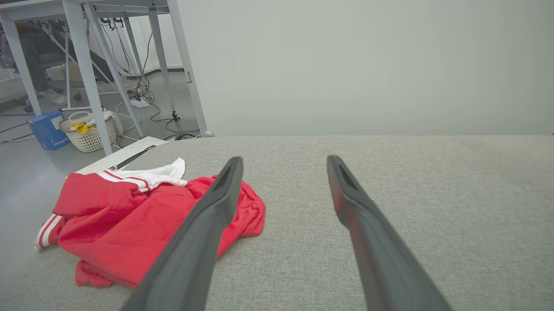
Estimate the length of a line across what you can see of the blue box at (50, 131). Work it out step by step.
Physical span: about 19.7 cm
Endpoints: (42, 113), (57, 148)
Apparent span = sqrt((57 - 42)^2 + (148 - 113)^2) = 38 px
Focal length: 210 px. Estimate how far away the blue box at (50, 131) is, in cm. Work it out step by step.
Depth = focal length * physical span / apparent span = 210 * 19.7 / 38 = 108.9 cm
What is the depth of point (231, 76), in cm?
61.1
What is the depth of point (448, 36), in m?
0.49
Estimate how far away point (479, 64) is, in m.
0.51
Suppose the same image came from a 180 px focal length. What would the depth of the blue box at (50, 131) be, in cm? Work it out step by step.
Depth = focal length * physical span / apparent span = 180 * 19.7 / 38 = 93.3 cm
